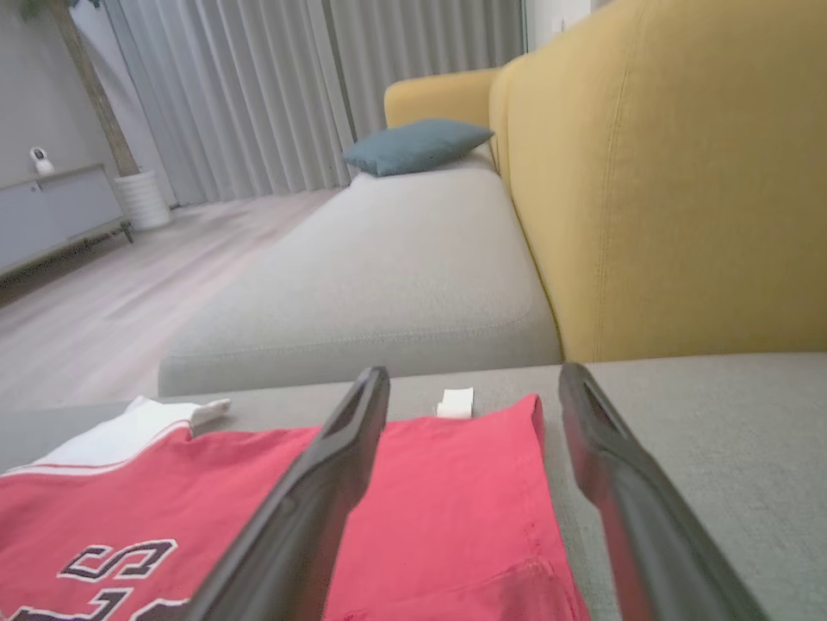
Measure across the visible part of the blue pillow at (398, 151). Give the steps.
Real size ≈ 54.2 cm
Edges: (350, 164), (487, 128)
Size in the image = √((487 − 350)² + (164 − 128)²) = 142 px
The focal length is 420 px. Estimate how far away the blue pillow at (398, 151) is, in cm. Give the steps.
Distance from the camera = focal length × real size ÷ size in the image = 420 × 54.2 ÷ 142 = 160.3 cm
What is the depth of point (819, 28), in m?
0.322
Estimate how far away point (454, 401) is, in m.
0.342
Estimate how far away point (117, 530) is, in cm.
25.1
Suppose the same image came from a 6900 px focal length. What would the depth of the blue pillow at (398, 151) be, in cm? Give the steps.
Distance from the camera = focal length × real size ÷ size in the image = 6900 × 54.2 ÷ 142 = 2633.7 cm
